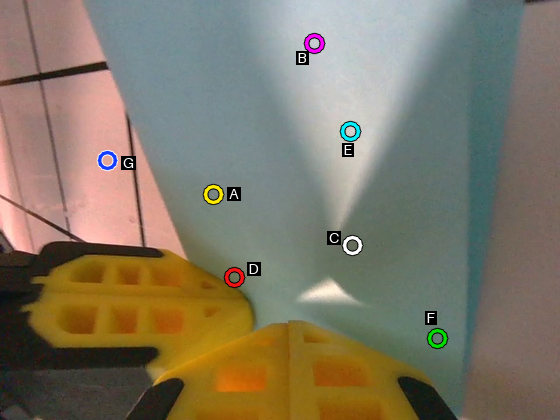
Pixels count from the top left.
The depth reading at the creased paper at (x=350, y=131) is 8.4 centimeters.
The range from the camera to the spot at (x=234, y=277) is 12.7 centimeters.
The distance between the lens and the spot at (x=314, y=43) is 8.4 centimeters.
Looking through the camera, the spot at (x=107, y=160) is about 17.1 centimeters away.
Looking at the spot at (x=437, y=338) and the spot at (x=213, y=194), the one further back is the spot at (x=213, y=194).
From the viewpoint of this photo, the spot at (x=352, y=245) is 9.1 centimeters away.
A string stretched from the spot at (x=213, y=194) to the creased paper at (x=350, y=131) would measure 5.8 centimeters.
